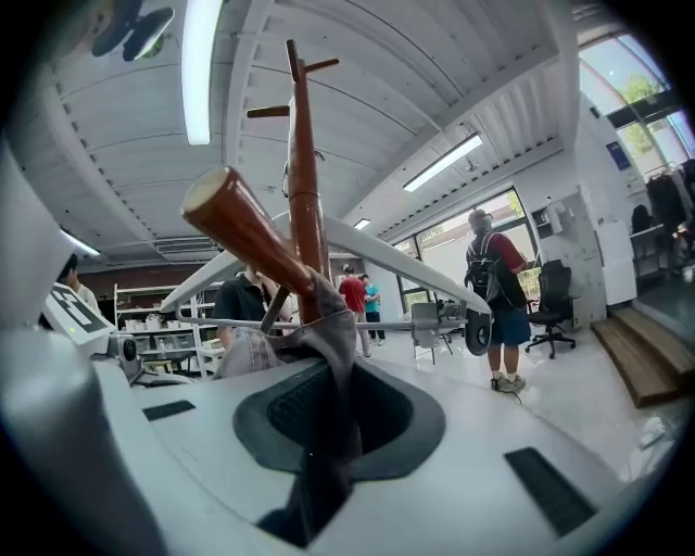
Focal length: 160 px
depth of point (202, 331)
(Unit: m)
2.56 meters
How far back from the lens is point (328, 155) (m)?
1.82 meters
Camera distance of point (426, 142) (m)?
1.53 meters
